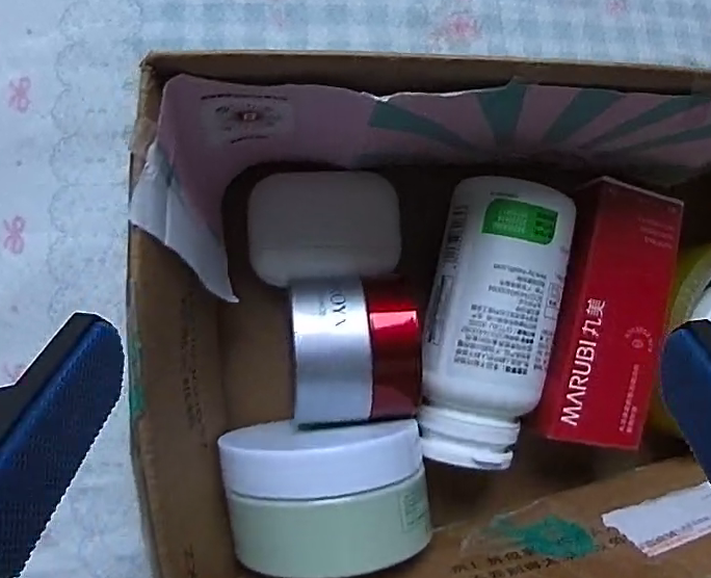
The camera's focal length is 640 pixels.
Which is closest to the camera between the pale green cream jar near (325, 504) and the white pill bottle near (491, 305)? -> Pretty sure it's the pale green cream jar.
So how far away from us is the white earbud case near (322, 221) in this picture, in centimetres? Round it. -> About 23 centimetres.
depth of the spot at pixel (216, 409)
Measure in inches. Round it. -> Estimated at 8 inches.
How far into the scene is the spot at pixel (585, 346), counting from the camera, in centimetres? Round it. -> 22 centimetres, roughly.
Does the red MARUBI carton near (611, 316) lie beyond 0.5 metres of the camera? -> No.
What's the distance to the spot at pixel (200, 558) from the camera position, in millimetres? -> It's about 167 millimetres away.
